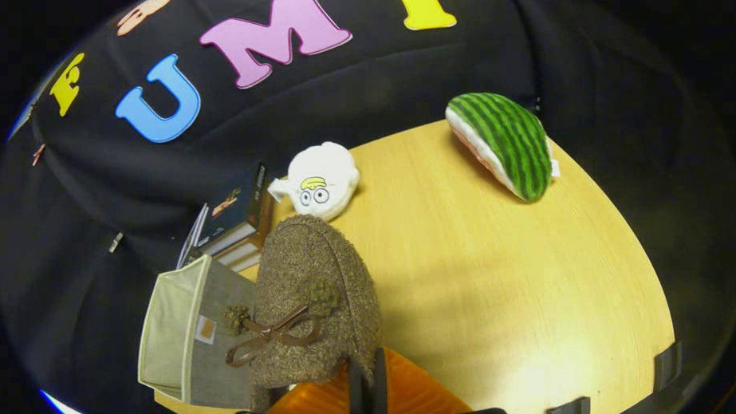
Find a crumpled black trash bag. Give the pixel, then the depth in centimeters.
I can't see the crumpled black trash bag here.
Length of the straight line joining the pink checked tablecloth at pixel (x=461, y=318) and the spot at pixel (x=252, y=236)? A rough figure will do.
There isn't a pink checked tablecloth in this view.
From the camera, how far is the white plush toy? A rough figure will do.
52 centimeters.
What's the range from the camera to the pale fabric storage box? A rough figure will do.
23 centimeters.
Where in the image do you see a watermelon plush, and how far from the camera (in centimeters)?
(x=505, y=144), 38 centimeters
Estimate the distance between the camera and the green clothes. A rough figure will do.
I don't see the green clothes anywhere in the frame.
